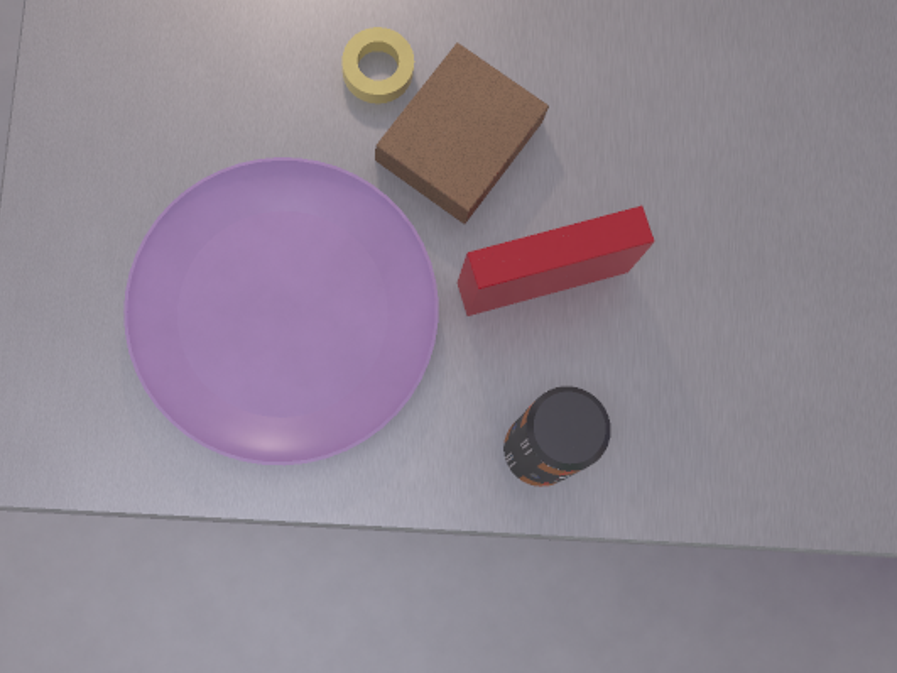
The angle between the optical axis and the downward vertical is 12°.
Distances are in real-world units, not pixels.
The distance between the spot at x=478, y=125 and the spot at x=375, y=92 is 8.4 centimetres.
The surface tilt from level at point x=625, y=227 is 0°.
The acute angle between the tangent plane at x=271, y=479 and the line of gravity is 90°.
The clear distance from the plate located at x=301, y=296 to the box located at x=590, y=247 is 1.7 centimetres.
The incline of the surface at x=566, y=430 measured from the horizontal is 0°.
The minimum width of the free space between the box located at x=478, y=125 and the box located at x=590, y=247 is 4.1 centimetres.
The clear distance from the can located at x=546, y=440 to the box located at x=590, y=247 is 8.1 centimetres.
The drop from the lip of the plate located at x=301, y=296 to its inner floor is 1.8 centimetres.
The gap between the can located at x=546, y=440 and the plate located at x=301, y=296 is 7.2 centimetres.
